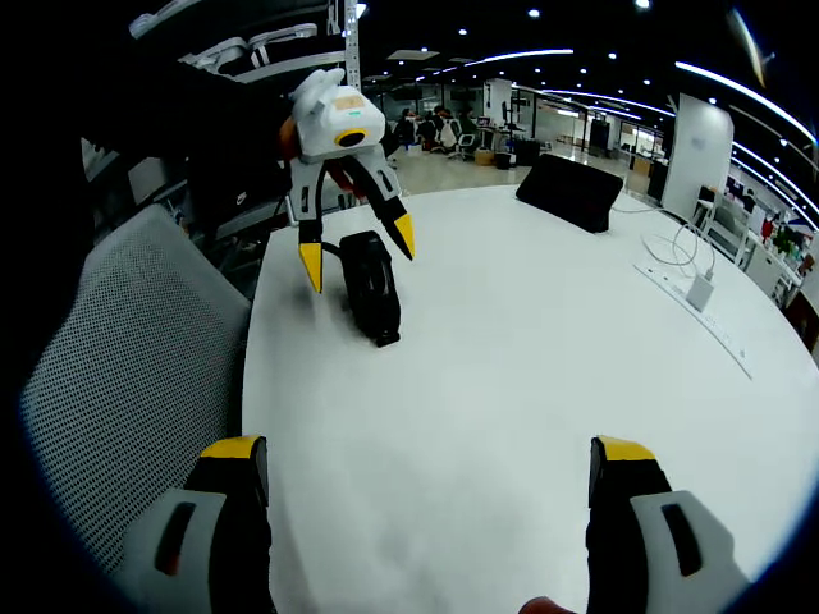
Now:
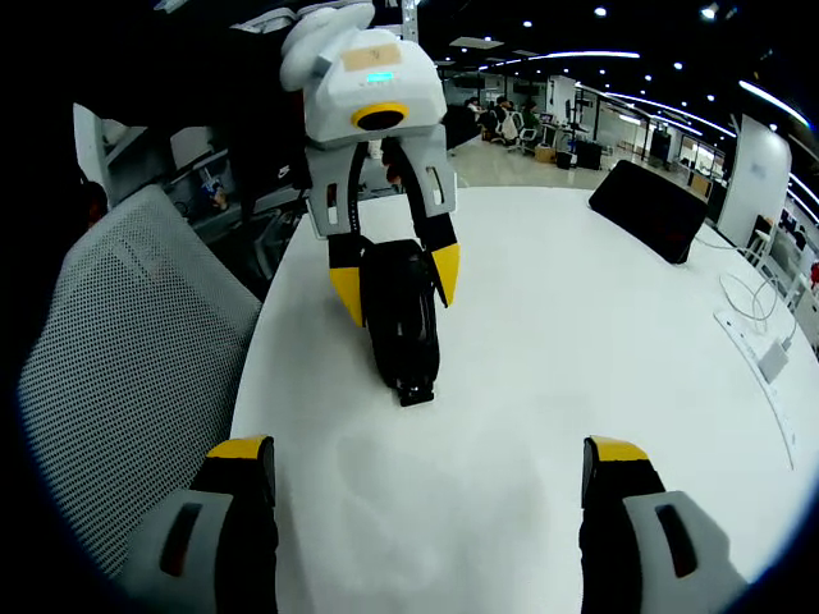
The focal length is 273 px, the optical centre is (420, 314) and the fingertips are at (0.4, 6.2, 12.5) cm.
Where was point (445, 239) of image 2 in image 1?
[400, 213]
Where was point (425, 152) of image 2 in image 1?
[374, 162]
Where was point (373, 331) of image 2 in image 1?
[349, 293]
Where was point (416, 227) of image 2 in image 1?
[375, 209]
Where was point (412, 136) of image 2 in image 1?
[363, 153]
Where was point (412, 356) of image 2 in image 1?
[380, 307]
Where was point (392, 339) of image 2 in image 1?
[363, 298]
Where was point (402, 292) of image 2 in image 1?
[367, 267]
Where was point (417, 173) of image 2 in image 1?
[372, 174]
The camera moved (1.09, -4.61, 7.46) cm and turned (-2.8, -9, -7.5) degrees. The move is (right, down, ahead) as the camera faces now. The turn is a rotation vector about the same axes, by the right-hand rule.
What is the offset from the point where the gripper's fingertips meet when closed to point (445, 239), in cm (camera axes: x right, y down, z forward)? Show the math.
In image 1: (400, 213)
Lens distortion: too large to triangulate
Depth by eye ≈ 18.0 cm
Right of the camera ≈ 1.7 cm
Down from the camera ≈ -5.1 cm
Offset = (right, down, depth) - fingertips = (1.7, -5.1, 18.0) - (0.4, 6.2, 12.5) = (1.3, -11.3, 5.5) cm
If I closed now, would that point be between the fingertips? no
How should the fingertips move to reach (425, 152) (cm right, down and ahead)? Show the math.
In image 1: (374, 162)
Lens distortion: too large to triangulate
Depth by eye ≈ 15.4 cm
Right of the camera ≈ 0.3 cm
Down from the camera ≈ -10.5 cm
Offset = (right, down, depth) - fingertips = (0.3, -10.5, 15.4) - (0.4, 6.2, 12.5) = (-0.1, -16.7, 2.9) cm
If I closed now, would that point be between the fingertips? no
